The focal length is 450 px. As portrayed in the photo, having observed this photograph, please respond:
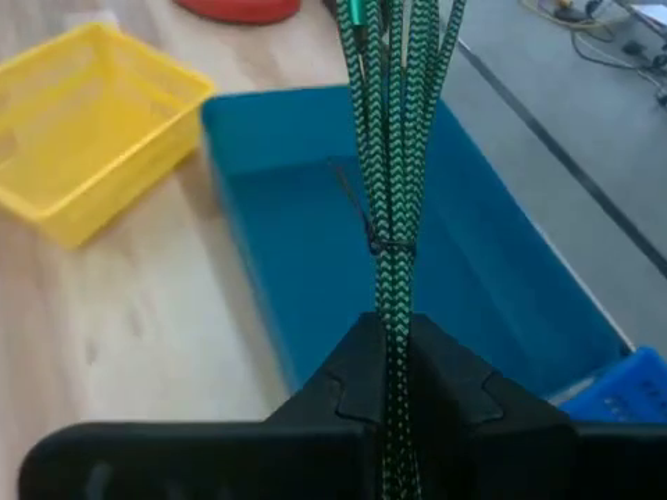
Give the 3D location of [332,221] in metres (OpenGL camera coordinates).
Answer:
(0.000, 0.022, -0.355)

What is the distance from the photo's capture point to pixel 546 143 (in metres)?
1.899

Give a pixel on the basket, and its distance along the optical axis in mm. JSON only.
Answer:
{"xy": [56, 125], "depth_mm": 345}

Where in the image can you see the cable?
[389,165]

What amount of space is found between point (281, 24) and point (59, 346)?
40.4 cm

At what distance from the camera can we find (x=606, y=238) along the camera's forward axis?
1624 mm

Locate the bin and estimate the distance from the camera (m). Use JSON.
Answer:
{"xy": [306, 250], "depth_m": 0.336}

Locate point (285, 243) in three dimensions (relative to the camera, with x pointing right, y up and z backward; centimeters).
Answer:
(-3.5, 0.5, -33.6)

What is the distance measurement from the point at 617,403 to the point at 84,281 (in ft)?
1.072

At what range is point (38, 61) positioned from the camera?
0.323 meters

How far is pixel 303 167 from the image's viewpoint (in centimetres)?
38.1

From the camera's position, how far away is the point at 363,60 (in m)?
0.102

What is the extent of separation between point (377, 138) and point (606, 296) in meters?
1.639

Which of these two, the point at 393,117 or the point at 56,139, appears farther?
the point at 56,139

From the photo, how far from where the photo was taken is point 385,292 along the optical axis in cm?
9.8

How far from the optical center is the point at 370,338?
0.292 ft

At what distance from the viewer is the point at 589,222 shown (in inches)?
65.30

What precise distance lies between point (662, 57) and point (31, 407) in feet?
10.766

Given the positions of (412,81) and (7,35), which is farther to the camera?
(7,35)
